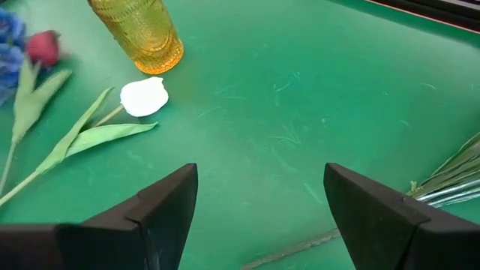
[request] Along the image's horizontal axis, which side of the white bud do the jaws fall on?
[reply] Right
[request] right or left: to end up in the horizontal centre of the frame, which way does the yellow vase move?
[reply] Right
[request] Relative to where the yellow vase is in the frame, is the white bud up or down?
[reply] Down
